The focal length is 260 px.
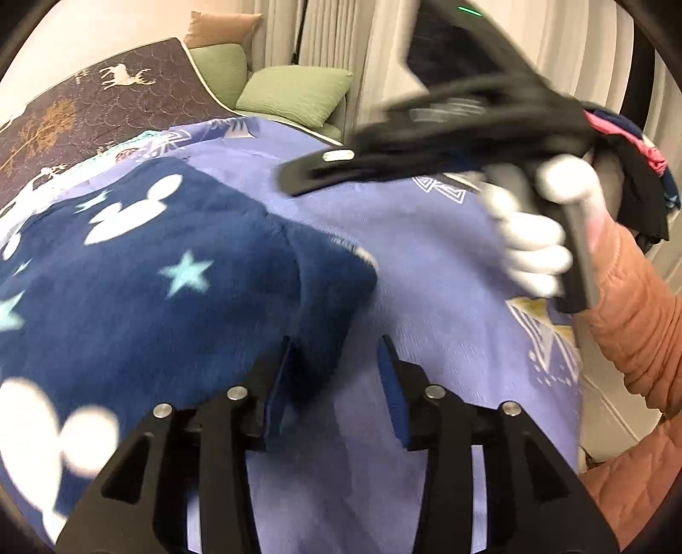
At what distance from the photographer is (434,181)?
457 mm

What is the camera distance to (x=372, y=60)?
0.835m

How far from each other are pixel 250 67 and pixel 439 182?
1352 mm

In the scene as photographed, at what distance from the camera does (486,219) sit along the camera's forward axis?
1.181 feet

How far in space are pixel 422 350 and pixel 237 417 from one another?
0.371ft

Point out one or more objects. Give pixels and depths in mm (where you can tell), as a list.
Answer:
- peach quilted sleeve (635, 333)
- lavender bedsheet (431, 272): 197 mm
- dark deer-print mat (102, 106)

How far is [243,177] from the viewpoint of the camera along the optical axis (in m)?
0.261

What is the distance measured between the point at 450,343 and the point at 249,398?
0.412ft

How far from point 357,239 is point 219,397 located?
17.2 centimetres

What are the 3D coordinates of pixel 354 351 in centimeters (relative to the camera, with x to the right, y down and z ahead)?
(0.9, 4.1, 14.0)

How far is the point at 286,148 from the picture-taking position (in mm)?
456

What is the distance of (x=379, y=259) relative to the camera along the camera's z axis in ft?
0.669

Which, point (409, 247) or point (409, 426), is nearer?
point (409, 426)

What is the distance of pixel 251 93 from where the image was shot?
95.0 centimetres

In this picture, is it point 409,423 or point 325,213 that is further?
point 325,213

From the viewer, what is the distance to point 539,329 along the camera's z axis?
16.3 cm

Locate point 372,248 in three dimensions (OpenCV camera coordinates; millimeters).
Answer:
(28, -23, 214)

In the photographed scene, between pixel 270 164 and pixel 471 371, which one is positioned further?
pixel 270 164
